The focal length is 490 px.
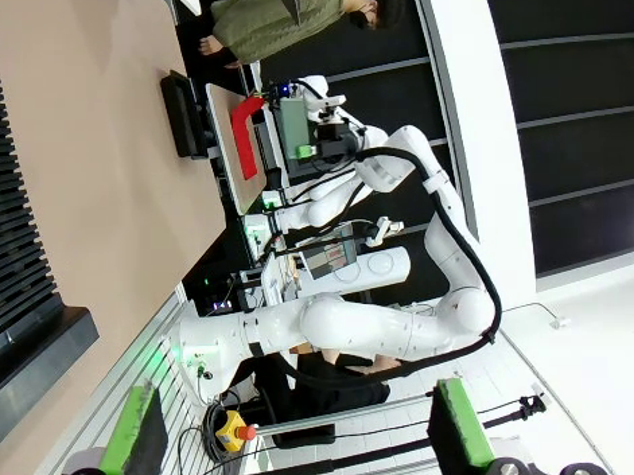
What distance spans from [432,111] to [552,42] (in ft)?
5.25

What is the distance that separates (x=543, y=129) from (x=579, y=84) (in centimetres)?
72.4

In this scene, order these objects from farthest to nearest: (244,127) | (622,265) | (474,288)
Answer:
(622,265) > (244,127) > (474,288)

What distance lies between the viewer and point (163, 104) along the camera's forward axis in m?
0.89

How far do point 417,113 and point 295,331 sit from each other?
14.015ft

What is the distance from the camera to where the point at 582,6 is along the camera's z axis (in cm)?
448.4

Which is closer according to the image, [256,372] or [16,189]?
[16,189]

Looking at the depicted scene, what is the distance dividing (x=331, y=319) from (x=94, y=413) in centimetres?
53.5

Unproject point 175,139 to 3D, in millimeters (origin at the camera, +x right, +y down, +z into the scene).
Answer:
(-278, -196, 925)

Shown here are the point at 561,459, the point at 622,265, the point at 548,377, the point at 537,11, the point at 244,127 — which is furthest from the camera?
the point at 622,265

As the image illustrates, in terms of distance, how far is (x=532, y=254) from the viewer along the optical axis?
506.9 centimetres

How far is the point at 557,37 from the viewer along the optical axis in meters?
4.59

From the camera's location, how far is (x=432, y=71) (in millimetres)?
4796

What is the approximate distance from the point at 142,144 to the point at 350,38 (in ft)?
14.50

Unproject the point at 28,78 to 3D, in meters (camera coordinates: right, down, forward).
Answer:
(-0.295, -0.167, 0.424)

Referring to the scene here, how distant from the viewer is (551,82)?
15.524ft

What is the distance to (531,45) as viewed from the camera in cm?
460.4

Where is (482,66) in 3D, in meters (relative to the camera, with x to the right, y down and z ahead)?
(1.666, -1.722, 4.516)

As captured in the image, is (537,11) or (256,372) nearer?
(256,372)

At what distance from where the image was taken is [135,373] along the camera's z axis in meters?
0.81

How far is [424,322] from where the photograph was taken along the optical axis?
1.06 meters

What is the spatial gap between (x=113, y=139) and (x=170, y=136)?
0.28 m

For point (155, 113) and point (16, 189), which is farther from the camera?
point (155, 113)
